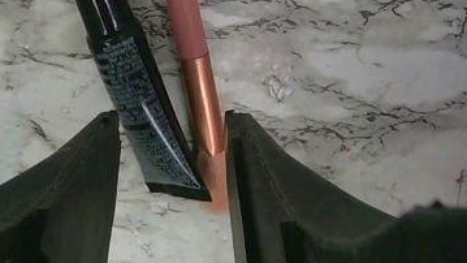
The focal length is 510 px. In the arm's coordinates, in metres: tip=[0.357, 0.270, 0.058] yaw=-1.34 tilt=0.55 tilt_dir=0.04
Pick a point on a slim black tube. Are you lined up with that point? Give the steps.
Slim black tube: at (117, 42)
Spot straight below the gripper: (168, 89)
Offset right in the image ≈ -0.016 m
Offset up in the image ≈ 0.019 m
Image right, in the arm's axes = (cos(yaw), sin(yaw)) = (cos(-1.34), sin(-1.34)) = (0.229, -0.973)
Image up, in the arm's axes = (-sin(yaw), cos(yaw)) = (0.973, 0.229)
Move = offset right · image right + offset up · image up = -0.016 · (0.229, -0.973) + 0.019 · (0.973, 0.229) = (0.015, 0.020) m
Target = tip + move = (0.357, 0.270) + (0.015, 0.020) = (0.372, 0.290) m
Distance to move = √(0.015² + 0.020²) = 0.025 m
Lined up (within 0.02 m)? 0.025 ≥ 0.02, so no
